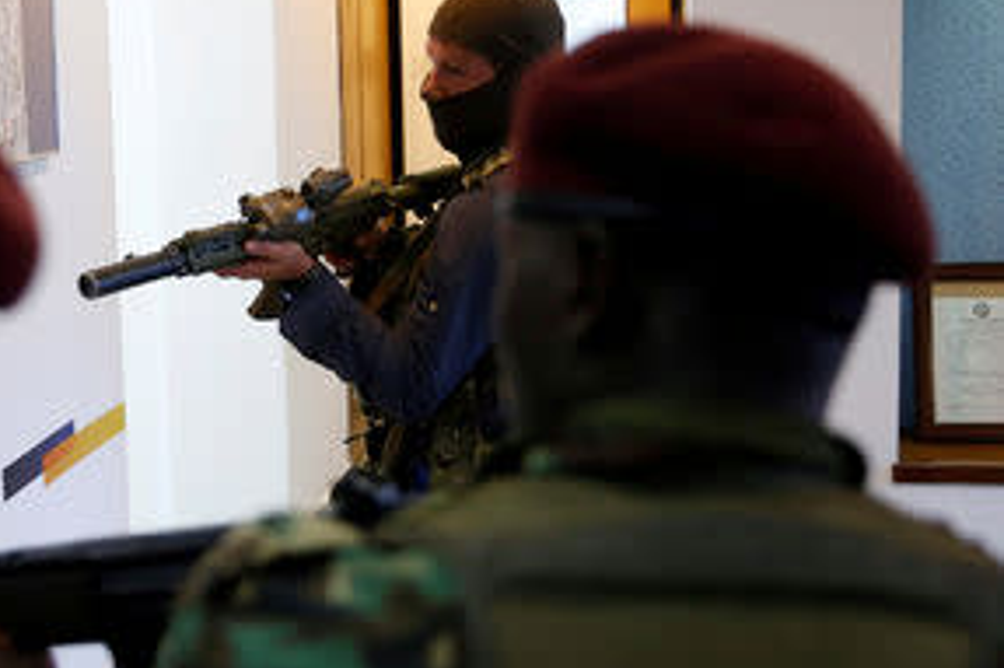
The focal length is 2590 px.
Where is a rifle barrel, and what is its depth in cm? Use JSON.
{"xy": [131, 274], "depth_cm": 315.3}
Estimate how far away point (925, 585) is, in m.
1.561
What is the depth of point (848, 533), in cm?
157.5
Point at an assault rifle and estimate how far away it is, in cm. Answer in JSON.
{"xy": [22, 596], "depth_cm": 195.2}
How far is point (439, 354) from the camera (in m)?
3.151
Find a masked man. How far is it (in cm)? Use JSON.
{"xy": [432, 264], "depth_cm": 316.7}
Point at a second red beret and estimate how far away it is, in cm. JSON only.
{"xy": [725, 145], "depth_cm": 160.3}
